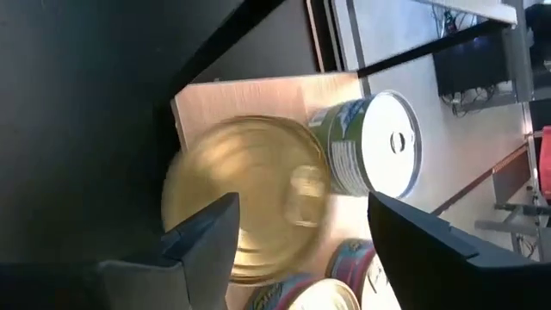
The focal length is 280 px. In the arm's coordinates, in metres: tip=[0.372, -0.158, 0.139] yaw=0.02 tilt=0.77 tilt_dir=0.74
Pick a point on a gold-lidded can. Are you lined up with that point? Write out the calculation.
Gold-lidded can: at (255, 158)
Spot straight below the gripper: (187, 195)
Error right in the picture ≈ 0.015 m
Error up in the picture ≈ 0.025 m
Picture right, in the arm's axes = (cos(yaw), sin(yaw)) = (cos(0.02), sin(0.02)) = (1.000, 0.020)
Picture up, in the arm's axes = (-sin(yaw), cos(yaw)) = (-0.020, 1.000)
Move = error right × picture right + error up × picture up = 0.015 × (1.000, 0.020) + 0.025 × (-0.020, 1.000) = (0.014, 0.025) m
Goal = tip + move = (0.372, -0.158) + (0.014, 0.025) = (0.386, -0.133) m
Length of the move = √(0.014² + 0.025²) = 0.029 m
Lined up (within 0.02 m)? 0.029 ≥ 0.02, so no
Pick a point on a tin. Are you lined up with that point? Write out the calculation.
Tin: at (305, 292)
Spot straight below the gripper: (187, 195)
Error right in the picture ≈ 0.052 m
Error up in the picture ≈ -0.060 m
Picture right, in the arm's axes = (cos(yaw), sin(yaw)) = (cos(0.02), sin(0.02)) = (1.000, 0.020)
Picture up, in the arm's axes = (-sin(yaw), cos(yaw)) = (-0.020, 1.000)
Move = error right × picture right + error up × picture up = 0.052 × (1.000, 0.020) + (-0.060) × (-0.020, 1.000) = (0.053, -0.059) m
Goal = tip + move = (0.372, -0.158) + (0.053, -0.059) = (0.425, -0.217) m
Length of the move = √(0.053² + (-0.059)²) = 0.079 m
Lined up (within 0.02 m)? 0.079 ≥ 0.02, so no
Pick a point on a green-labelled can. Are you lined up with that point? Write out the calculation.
Green-labelled can: at (366, 130)
Spot straight below the gripper: (187, 195)
Error right in the picture ≈ 0.087 m
Error up in the picture ≈ 0.046 m
Picture right, in the arm's axes = (cos(yaw), sin(yaw)) = (cos(0.02), sin(0.02)) = (1.000, 0.020)
Picture up, in the arm's axes = (-sin(yaw), cos(yaw)) = (-0.020, 1.000)
Move = error right × picture right + error up × picture up = 0.087 × (1.000, 0.020) + 0.046 × (-0.020, 1.000) = (0.086, 0.048) m
Goal = tip + move = (0.372, -0.158) + (0.086, 0.048) = (0.458, -0.110) m
Length of the move = √(0.086² + 0.048²) = 0.098 m
Lined up (within 0.02 m)? 0.098 ≥ 0.02, so no
